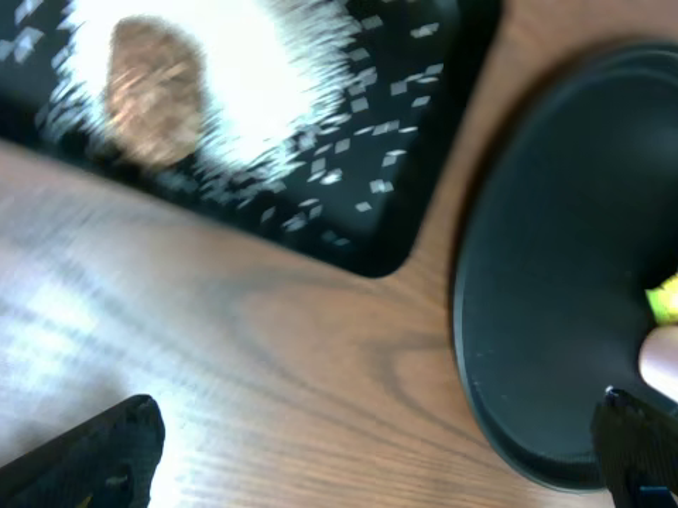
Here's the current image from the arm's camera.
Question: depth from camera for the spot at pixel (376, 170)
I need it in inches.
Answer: 10.8 in or so.

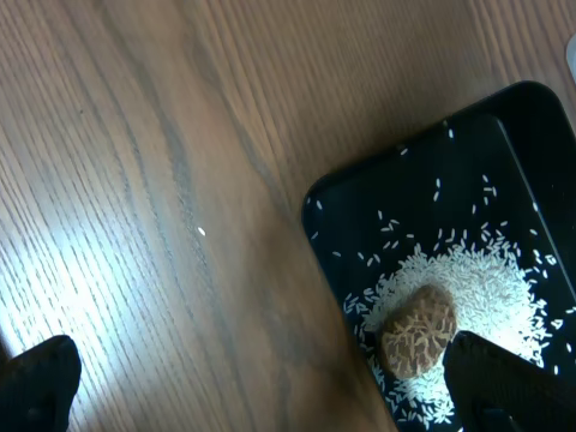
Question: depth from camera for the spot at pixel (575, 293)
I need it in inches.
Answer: 12.0 in or so.

